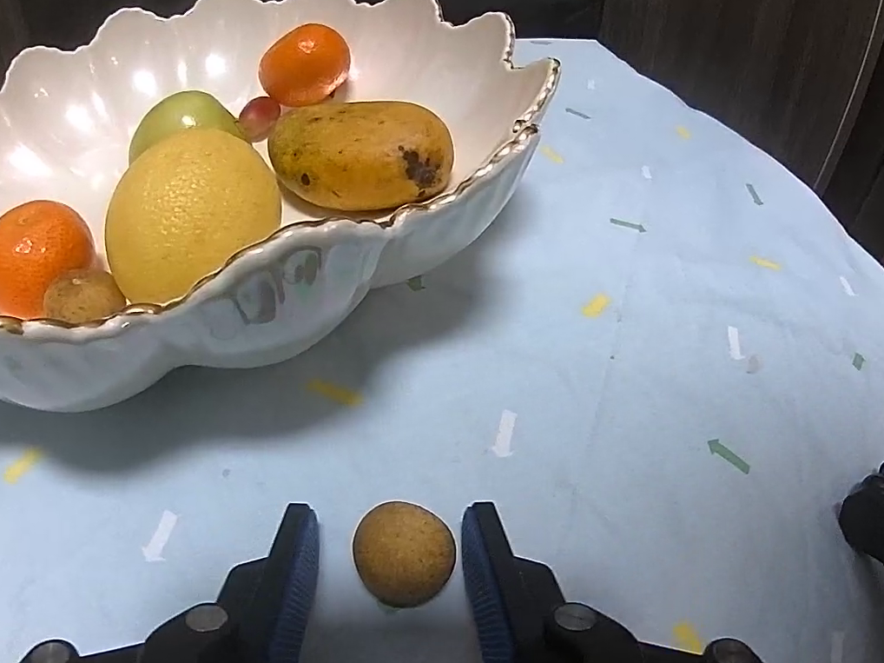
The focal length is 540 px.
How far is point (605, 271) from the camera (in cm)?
18.3
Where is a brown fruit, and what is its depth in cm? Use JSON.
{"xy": [402, 553], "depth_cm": 10.6}
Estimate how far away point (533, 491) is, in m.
0.13
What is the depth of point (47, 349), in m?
0.08
